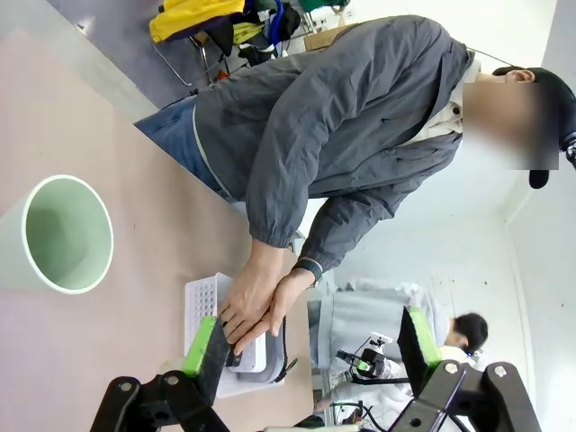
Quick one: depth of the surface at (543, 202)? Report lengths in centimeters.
233 centimeters
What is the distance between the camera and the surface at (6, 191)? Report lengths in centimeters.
27 centimeters
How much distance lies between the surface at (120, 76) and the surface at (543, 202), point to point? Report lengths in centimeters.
340 centimeters
